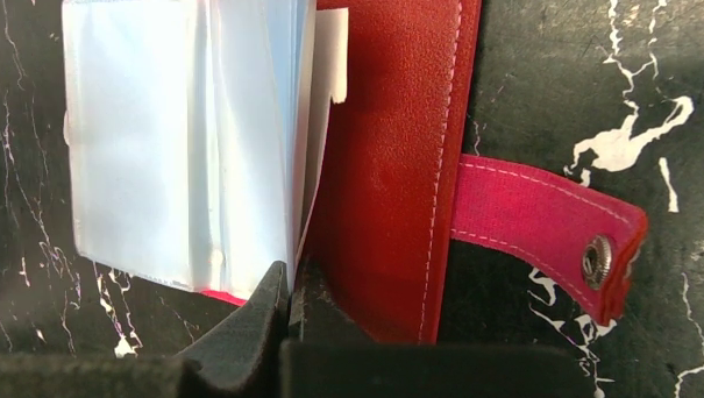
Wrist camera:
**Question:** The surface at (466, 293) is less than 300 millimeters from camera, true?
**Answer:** Yes.

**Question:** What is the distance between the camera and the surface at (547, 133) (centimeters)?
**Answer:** Depth: 11.6 centimeters.

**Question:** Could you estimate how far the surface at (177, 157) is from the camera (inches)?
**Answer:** The camera is 6.2 inches from the surface at (177, 157).

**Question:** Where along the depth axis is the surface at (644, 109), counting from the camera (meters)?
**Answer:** 0.106 meters.

